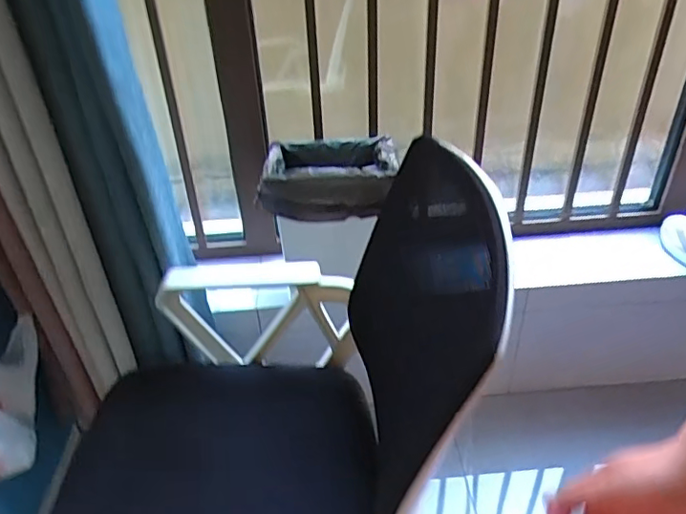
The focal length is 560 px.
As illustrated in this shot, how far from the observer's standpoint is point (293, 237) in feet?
3.84

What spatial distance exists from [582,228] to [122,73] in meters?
1.04

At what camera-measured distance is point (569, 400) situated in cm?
141.2

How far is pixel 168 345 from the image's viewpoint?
1.06 metres

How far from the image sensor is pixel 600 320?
1248 millimetres

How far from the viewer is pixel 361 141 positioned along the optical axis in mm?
1147

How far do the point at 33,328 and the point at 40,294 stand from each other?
0.10 meters

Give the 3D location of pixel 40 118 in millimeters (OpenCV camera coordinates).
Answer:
(-460, -210, 858)

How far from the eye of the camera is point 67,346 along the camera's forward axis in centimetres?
104.4

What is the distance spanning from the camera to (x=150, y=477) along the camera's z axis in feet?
2.85

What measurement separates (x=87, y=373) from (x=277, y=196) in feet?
1.62

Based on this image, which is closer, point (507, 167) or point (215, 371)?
point (215, 371)

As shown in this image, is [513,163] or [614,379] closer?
[614,379]

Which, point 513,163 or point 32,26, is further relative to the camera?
point 513,163

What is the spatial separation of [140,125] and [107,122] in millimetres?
56

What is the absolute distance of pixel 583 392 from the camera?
1397mm

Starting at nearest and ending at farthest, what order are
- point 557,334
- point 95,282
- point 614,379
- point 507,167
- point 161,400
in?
point 161,400 < point 95,282 < point 557,334 < point 614,379 < point 507,167

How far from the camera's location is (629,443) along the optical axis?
1.53 metres

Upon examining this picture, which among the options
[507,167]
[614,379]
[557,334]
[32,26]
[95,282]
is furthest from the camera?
[507,167]

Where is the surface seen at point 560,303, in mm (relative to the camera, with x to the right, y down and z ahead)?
(466, 99, 1209)

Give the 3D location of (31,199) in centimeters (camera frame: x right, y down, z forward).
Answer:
(-50.8, -9.4, 91.8)

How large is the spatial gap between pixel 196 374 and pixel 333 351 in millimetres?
242

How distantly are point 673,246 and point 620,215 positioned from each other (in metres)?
0.13
